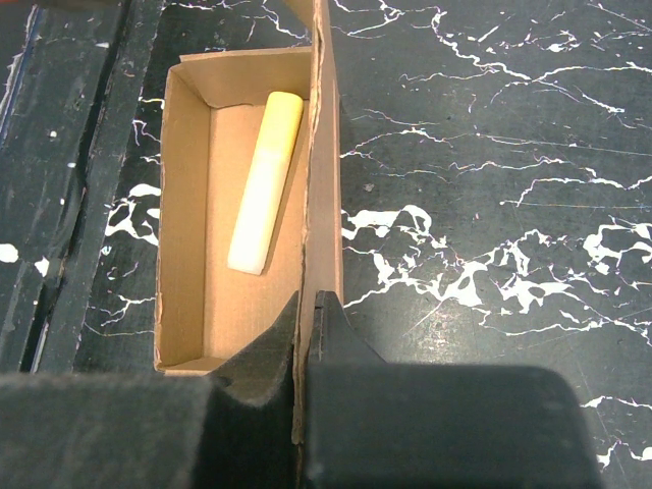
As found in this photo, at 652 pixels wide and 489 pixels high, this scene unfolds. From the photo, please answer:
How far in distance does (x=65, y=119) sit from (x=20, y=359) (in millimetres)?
172

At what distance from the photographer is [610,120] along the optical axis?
27.4 centimetres

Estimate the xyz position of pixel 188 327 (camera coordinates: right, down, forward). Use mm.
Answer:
(-81, 49, 262)

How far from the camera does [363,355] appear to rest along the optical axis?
3.49 inches

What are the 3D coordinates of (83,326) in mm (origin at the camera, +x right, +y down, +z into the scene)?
(-160, 54, 293)

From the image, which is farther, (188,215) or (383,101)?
(383,101)

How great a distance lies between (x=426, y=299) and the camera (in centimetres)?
26.8

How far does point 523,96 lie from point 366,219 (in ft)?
0.430

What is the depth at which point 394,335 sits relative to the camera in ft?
0.873

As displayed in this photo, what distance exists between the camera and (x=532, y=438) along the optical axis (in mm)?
30

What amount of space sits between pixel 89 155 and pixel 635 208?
36.6cm

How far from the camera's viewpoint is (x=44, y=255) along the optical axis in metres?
0.310

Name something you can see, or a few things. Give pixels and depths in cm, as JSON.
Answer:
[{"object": "yellow highlighter", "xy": [265, 183], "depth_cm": 27.6}]

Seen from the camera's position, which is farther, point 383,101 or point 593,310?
point 383,101

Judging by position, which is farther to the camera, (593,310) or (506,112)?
(506,112)

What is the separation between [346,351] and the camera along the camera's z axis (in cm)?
9.0

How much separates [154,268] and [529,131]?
0.851 feet

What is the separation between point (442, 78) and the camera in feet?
0.964
